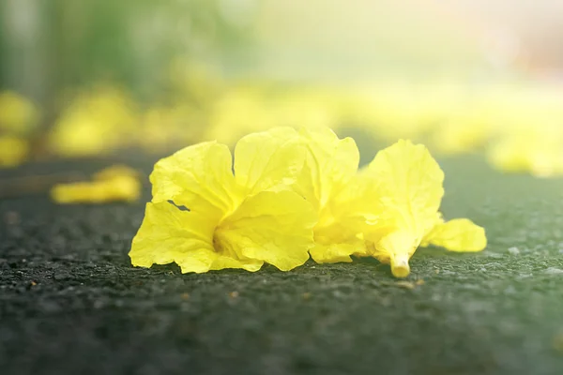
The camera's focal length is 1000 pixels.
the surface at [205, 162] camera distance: 289 millimetres.
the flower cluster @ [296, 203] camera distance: 283 millimetres.
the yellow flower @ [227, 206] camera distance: 295 millimetres.
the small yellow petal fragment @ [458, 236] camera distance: 313 millimetres.
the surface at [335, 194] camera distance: 296 millimetres.
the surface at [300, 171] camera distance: 289 millimetres.
